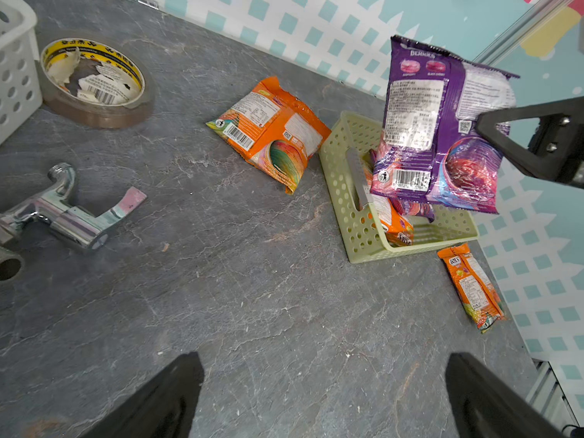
Operator: How far is the tape roll from the fingertips, broken down into sideways, up-down and forward-back (centimeters)?
Robot: left: 21.3, up: 6.4 and forward: 20.5
Operator: I'm the arm. In my wrist camera, how far is the basket at (360, 133) above or below where I'm pointing (centimeters)?
Robot: up: 1.7
Operator: how much do we shift the wrist sideways to center the fingers on the basket at (360, 133)
Use centimeters.
Robot: right: 7.1
Operator: What's the fingertip-to-target distance if the target is the purple bag at (437, 164) (centimeters)? Just the number.
Robot: 21.8
Operator: How far does the TCP still need to travel forward to reach the level of the basket at (360, 133) (centimeters)? Just the number.
Robot: 39.9
